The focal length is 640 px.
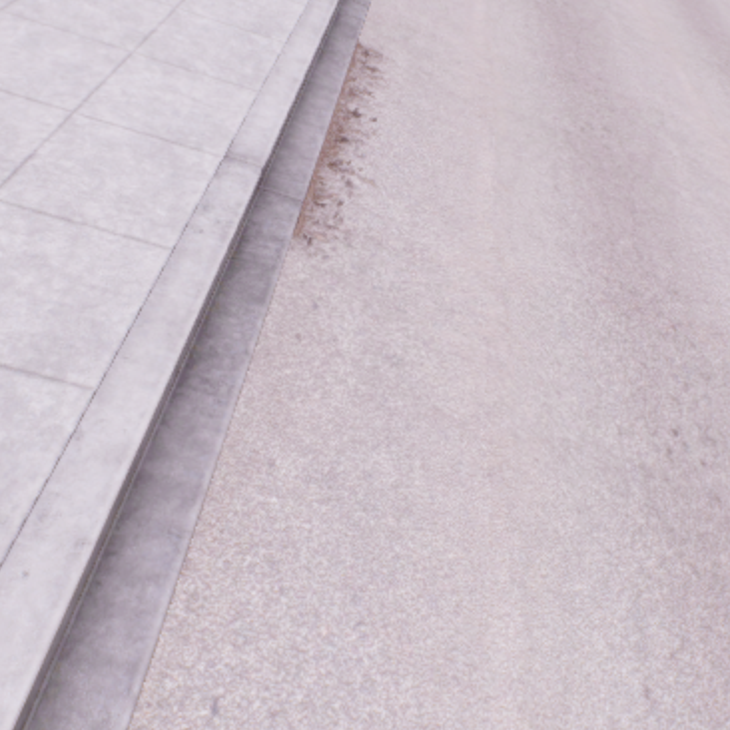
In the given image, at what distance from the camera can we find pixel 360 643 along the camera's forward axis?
3.41m

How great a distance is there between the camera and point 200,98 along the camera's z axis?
567 cm

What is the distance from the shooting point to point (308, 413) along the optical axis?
4.18 m

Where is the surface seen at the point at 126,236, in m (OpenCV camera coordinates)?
(-1.64, -0.91, 4.35)

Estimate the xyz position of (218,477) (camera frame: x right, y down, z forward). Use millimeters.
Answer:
(-837, 621, 3748)

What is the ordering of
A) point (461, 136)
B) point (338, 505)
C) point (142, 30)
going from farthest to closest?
point (461, 136) > point (142, 30) > point (338, 505)

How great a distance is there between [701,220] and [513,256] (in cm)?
304

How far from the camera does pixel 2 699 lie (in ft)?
8.64

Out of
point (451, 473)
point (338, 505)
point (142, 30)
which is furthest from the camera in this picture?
point (142, 30)

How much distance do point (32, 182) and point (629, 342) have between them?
4900mm

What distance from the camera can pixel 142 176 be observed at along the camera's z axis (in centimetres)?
478

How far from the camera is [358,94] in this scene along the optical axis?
7.07m

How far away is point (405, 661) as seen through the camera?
3417mm

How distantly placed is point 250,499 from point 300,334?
1.32m

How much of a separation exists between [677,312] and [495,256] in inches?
72.7

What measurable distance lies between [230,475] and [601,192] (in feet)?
18.1

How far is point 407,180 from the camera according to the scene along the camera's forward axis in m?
6.21

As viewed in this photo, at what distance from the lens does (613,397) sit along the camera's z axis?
5.04m

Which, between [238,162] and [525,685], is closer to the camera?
[525,685]

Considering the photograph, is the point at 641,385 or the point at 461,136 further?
the point at 461,136

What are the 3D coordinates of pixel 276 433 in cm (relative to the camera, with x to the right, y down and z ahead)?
(-55, 40, 403)

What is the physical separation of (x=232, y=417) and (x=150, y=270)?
1.16 metres

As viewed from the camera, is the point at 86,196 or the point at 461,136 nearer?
the point at 86,196
